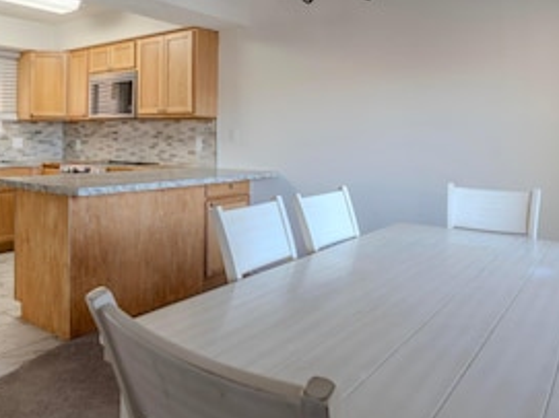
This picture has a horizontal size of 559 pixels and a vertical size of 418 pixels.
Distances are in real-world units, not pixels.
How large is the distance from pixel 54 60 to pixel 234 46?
2.37m

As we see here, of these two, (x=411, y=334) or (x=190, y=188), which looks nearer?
(x=411, y=334)

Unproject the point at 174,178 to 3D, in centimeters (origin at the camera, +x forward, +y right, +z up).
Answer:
(333, -77, 24)

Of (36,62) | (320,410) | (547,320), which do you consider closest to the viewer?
(320,410)

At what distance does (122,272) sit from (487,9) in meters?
2.78

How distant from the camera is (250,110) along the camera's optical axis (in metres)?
4.18

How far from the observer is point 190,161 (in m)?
4.70

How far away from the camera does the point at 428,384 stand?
96cm

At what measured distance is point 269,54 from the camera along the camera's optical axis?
398 centimetres

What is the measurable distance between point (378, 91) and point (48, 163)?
3719 millimetres

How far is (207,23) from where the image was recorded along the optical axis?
3845 mm

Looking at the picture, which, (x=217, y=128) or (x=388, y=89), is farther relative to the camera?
(x=217, y=128)

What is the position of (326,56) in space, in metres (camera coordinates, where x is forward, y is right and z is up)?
(3.67, 0.33, 1.21)

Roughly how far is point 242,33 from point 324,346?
3.59 m

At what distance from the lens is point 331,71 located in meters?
3.67

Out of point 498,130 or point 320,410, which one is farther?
point 498,130

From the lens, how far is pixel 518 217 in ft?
8.01

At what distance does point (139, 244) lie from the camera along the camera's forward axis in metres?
3.05

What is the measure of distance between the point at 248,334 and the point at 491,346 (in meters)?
0.51

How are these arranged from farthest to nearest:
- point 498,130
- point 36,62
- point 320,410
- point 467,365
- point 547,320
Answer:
point 36,62, point 498,130, point 547,320, point 467,365, point 320,410

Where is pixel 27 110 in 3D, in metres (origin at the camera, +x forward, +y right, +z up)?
(5.18, -2.96, 1.17)

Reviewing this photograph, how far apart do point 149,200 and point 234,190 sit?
0.89 metres

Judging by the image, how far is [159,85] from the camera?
433 cm
